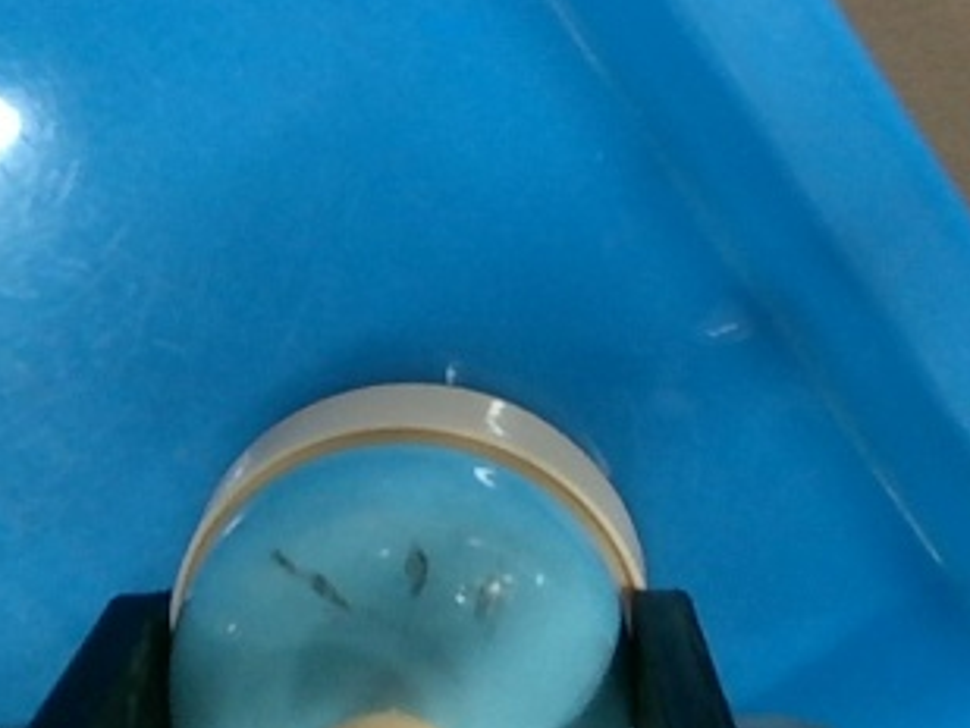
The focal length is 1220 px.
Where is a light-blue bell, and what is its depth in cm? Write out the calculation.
Location: (406, 657)
Edge pixels: (171, 630), (624, 671)
Apparent size = √((624 − 171)² + (671 − 630)²) = 455 px
Real size ≈ 5.3 cm
Distance = focal length × real size ÷ apparent size = 1220 × 5.3 ÷ 455 = 14.2 cm
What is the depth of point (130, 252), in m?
0.163
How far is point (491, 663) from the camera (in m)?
0.134
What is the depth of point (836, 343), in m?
0.151
